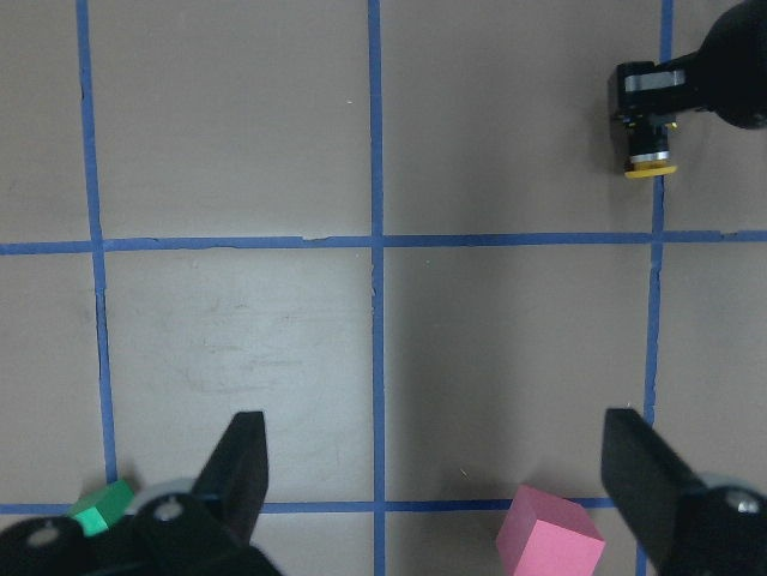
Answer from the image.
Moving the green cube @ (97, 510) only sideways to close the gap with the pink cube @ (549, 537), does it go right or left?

right

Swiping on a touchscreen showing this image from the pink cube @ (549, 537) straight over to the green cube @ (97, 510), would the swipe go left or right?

left

